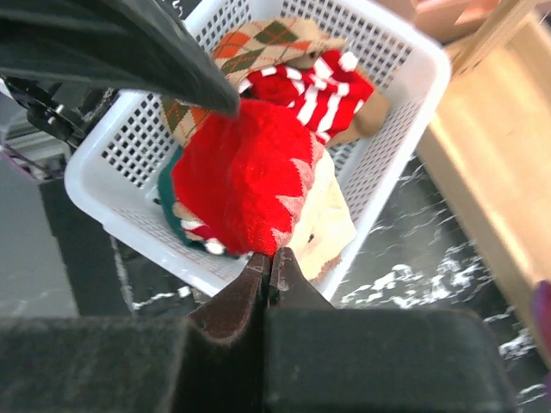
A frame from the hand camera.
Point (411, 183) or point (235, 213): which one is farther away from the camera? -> point (411, 183)
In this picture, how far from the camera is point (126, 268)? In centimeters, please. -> 42.1 cm
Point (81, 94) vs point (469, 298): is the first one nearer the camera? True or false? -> true
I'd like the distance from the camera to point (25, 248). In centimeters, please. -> 41.8 cm
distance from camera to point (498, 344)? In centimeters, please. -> 43.4 cm
